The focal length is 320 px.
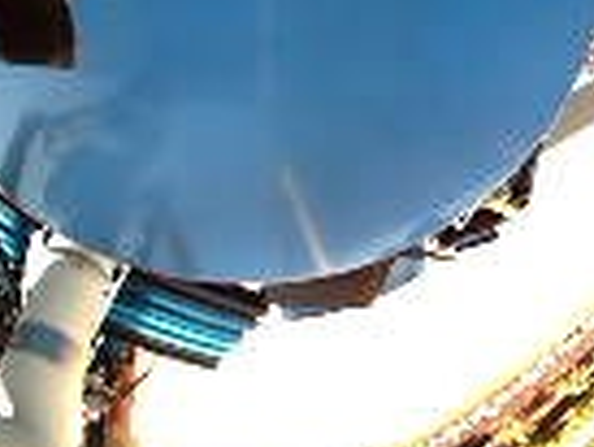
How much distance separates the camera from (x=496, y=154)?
440 mm

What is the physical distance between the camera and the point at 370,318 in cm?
229.0

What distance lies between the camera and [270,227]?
41.7cm

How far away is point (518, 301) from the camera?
2.786 m

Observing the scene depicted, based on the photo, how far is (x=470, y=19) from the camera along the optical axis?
31.0cm

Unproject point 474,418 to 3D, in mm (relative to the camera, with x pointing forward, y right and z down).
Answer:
(3691, 2127, 2703)

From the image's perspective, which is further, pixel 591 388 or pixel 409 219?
pixel 591 388

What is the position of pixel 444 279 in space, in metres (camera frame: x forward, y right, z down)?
(2.293, 1.055, 0.455)

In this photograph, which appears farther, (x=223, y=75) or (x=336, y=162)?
(x=336, y=162)

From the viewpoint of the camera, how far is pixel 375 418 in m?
2.952

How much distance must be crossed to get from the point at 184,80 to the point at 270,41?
9.5 centimetres

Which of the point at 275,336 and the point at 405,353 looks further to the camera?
the point at 405,353

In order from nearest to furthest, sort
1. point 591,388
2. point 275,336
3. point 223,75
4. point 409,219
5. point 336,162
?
point 223,75 → point 336,162 → point 409,219 → point 275,336 → point 591,388

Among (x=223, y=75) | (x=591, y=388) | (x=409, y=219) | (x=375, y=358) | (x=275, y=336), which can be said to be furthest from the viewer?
(x=591, y=388)

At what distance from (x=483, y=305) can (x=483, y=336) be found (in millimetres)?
508

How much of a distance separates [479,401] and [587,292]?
1.958 meters

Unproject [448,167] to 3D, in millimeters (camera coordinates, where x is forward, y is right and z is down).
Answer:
(429, 215, -72)

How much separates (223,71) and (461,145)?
333 millimetres

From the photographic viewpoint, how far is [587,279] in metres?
3.088

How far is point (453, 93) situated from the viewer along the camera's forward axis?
0.365m

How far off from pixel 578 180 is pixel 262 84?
294.4 centimetres

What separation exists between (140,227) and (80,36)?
216 mm

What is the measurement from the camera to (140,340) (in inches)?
21.39
